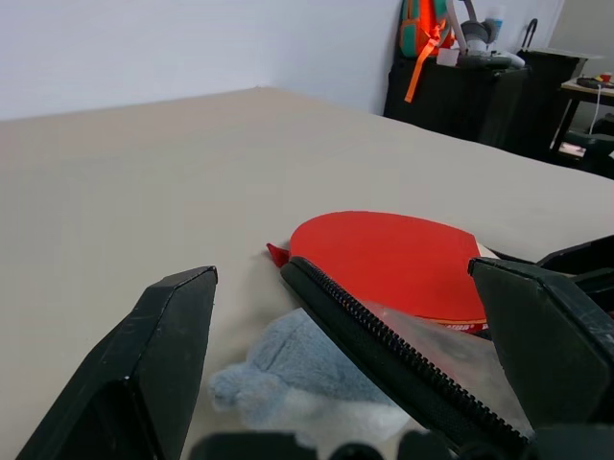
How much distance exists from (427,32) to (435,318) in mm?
1157

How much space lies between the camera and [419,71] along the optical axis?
1.152 metres

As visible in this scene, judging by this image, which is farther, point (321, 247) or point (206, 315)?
point (321, 247)

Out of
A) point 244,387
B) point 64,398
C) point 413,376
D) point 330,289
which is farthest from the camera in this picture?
point 244,387

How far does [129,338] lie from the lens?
0.211 ft

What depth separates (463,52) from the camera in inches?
41.38

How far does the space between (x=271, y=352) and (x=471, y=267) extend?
90 mm

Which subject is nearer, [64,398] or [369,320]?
[64,398]

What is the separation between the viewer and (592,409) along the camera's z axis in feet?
0.203

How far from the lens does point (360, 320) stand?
100 millimetres

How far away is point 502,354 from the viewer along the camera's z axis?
3.58 inches

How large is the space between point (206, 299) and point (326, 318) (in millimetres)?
35

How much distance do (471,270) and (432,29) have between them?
123.0cm

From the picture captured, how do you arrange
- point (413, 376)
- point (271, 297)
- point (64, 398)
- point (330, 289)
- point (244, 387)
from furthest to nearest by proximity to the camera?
point (271, 297), point (244, 387), point (330, 289), point (413, 376), point (64, 398)

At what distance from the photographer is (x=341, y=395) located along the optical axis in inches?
5.91

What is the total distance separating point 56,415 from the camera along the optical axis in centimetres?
5.5

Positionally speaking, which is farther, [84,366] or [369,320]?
[369,320]

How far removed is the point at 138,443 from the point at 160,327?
0.74 inches

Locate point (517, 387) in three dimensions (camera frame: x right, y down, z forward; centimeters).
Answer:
(4.7, 3.5, 8.4)

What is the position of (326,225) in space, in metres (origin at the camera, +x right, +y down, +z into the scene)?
(0.014, -0.005, 0.304)

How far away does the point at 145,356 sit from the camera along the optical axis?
0.062 metres

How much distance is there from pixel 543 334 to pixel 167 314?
7.3 cm

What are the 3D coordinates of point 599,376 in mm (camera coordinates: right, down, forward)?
(48, 24, 61)
